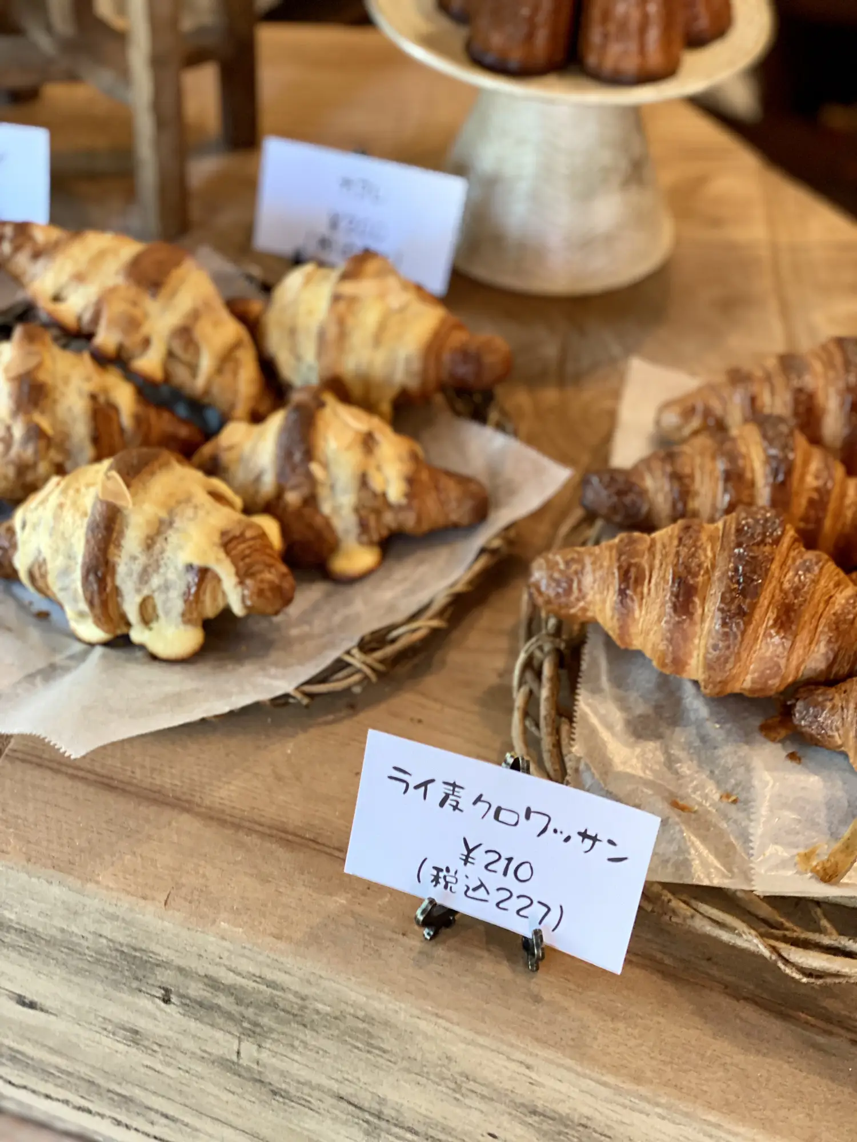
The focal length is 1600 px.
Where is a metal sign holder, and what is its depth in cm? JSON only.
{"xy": [448, 916], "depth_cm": 49.8}
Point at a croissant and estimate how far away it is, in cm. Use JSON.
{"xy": [337, 482], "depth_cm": 58.5}
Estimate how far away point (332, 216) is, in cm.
72.7
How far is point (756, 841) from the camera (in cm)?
50.0
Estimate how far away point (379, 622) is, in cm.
57.6
